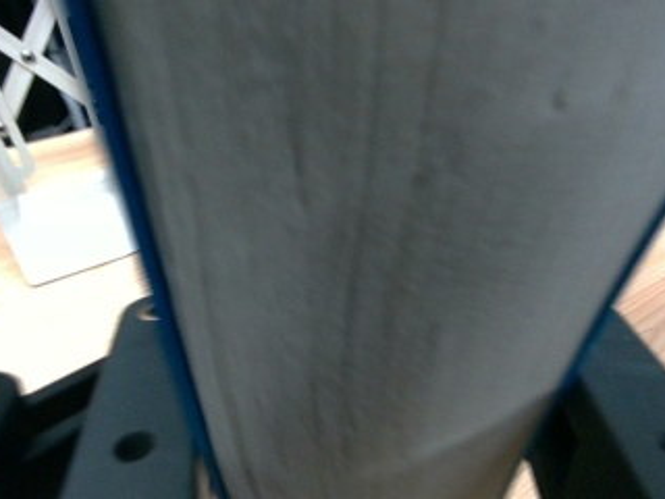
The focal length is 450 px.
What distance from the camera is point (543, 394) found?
6.4cm

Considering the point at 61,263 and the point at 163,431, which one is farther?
the point at 61,263

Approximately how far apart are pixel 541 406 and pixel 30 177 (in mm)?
445

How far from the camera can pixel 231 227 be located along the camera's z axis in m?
0.041

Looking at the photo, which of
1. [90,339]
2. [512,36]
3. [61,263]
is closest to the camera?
[512,36]

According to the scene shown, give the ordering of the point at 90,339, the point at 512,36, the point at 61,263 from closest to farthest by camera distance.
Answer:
the point at 512,36
the point at 90,339
the point at 61,263

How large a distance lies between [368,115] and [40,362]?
0.265 meters

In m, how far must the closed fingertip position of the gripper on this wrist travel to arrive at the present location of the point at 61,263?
0.262

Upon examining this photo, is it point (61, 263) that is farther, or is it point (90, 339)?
point (61, 263)

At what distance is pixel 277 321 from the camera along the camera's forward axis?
47 millimetres

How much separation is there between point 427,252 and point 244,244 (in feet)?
0.057

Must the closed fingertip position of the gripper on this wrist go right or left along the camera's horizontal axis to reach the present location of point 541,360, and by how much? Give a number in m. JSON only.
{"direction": "right", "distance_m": 0.022}

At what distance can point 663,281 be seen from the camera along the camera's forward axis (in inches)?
11.41

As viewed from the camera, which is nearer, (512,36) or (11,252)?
(512,36)

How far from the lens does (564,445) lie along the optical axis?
0.068m

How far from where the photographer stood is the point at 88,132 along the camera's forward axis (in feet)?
1.504

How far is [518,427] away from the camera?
0.066 metres

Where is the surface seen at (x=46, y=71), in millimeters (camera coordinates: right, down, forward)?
(-217, -135, 330)

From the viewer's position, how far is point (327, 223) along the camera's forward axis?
4.1cm

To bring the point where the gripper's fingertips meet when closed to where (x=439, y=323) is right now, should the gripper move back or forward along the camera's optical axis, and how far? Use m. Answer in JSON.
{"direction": "back", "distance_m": 0.062}

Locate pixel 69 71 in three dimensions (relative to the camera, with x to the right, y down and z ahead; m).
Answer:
(-0.209, -0.141, 0.346)

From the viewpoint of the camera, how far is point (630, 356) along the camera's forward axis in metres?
0.070

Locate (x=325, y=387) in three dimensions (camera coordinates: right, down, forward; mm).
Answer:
(-1, 17, 54)

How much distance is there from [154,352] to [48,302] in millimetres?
248

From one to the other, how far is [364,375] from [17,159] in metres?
0.460

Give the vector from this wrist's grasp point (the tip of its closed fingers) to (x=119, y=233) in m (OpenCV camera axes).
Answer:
(-0.160, -0.013, 0.209)
